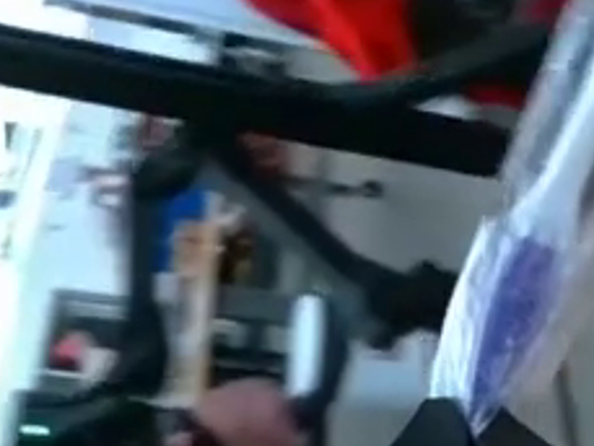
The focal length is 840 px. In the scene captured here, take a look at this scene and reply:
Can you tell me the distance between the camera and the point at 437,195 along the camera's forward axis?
3.495 metres

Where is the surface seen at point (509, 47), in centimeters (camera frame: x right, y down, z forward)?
(14.6, -11.8, 57.1)

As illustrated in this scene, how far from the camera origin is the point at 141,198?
2.691 ft

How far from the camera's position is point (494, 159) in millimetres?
652

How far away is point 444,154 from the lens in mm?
646

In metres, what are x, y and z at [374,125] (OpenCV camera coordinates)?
(0.059, -0.071, 0.628)

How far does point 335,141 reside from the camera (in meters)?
0.636

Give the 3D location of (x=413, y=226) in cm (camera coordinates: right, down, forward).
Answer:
(53.0, 2.1, 374.3)

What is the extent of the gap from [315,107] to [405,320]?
0.275 meters

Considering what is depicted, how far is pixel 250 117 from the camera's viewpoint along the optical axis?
62.4cm

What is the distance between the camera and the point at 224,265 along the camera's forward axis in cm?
369.7

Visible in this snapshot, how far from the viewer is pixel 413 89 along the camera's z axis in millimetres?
604

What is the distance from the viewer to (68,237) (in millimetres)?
4715
